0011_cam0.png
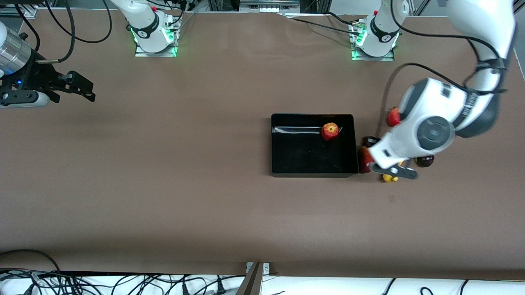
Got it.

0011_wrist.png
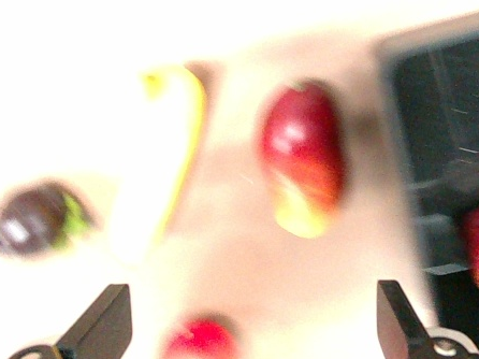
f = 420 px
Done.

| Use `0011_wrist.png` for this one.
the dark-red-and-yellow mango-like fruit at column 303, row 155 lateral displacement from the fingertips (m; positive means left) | -0.024 |
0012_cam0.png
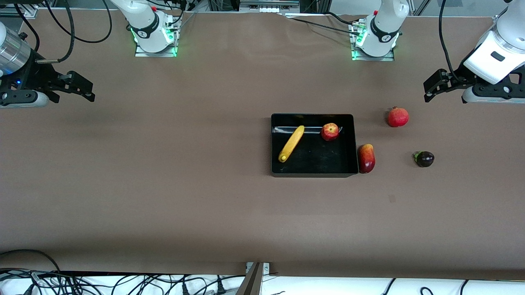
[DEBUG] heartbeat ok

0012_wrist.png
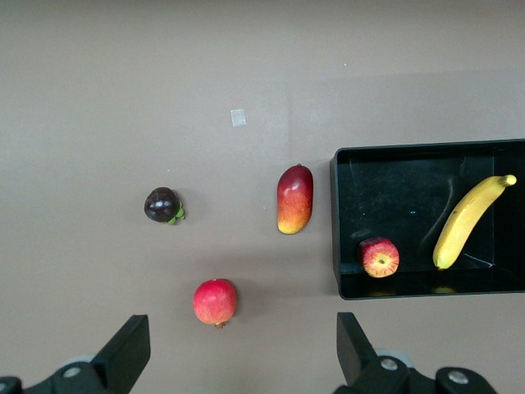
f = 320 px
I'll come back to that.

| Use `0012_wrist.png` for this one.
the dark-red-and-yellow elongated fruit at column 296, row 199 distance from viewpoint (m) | 0.537 |
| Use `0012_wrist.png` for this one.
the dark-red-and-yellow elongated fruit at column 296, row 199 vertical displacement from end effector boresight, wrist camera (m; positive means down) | -0.030 |
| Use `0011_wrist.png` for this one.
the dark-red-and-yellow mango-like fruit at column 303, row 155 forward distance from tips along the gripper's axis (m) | 0.123 |
